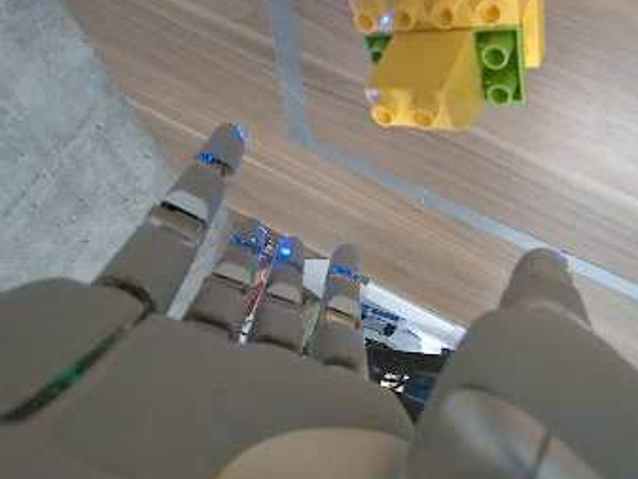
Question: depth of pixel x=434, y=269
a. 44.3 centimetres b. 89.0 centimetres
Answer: a.

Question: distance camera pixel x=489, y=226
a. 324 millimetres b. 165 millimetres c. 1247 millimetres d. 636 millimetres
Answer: a.

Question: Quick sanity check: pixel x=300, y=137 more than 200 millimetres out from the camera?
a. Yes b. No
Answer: a.

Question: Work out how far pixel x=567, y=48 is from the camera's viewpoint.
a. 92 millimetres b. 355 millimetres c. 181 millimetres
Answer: c.

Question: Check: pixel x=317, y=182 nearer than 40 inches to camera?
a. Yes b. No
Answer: a.

